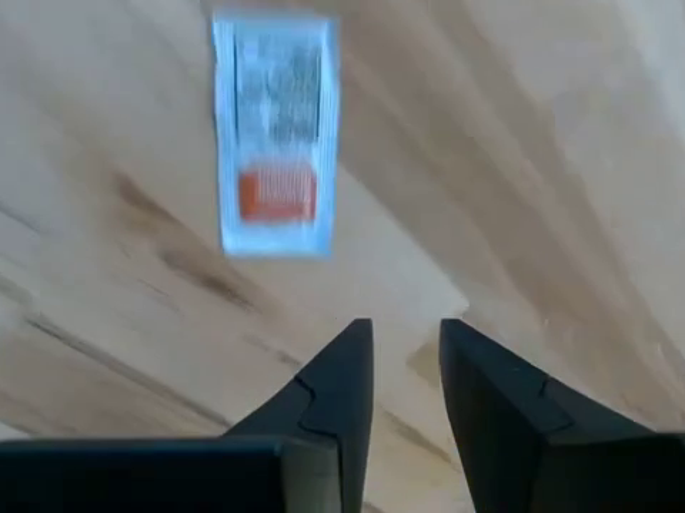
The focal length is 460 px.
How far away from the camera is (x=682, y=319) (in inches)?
7.25

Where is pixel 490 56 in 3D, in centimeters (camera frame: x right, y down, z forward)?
(4.1, -5.6, 12.7)

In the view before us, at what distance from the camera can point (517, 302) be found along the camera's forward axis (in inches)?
6.50

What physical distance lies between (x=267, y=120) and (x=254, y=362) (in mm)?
79

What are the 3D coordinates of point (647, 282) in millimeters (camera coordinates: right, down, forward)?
(119, 10, 172)

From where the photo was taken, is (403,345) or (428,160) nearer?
(428,160)

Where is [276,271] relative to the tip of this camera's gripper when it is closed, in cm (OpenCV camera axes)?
(-3.7, -1.4, 3.5)

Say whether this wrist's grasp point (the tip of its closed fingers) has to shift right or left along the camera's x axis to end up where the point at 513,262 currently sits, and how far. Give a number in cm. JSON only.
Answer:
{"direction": "right", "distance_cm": 4.2}

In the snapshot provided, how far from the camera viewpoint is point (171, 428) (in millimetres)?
162

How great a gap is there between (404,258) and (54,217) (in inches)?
3.93

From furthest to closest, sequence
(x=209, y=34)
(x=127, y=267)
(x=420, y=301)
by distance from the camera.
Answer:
(x=420, y=301)
(x=127, y=267)
(x=209, y=34)

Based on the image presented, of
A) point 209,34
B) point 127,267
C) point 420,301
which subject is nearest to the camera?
point 209,34

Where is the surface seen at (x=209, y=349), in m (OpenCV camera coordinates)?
(-0.043, 0.030, 0.152)

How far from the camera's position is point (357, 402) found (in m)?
0.07

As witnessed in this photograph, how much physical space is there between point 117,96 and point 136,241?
0.128 ft

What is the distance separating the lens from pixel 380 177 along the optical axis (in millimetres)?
136

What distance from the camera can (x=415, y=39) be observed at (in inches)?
4.79

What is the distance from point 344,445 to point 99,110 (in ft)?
0.34

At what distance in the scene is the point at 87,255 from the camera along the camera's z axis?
0.13m

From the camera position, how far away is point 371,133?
0.13 m

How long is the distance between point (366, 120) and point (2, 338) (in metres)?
0.12

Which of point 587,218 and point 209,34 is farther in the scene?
point 587,218

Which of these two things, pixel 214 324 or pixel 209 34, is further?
pixel 214 324

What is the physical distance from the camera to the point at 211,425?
165 mm

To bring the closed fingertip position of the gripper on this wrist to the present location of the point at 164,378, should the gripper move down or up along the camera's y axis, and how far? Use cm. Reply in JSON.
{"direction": "down", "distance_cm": 2.1}

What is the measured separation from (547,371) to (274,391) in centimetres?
10.8

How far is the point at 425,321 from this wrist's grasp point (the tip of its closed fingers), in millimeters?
55
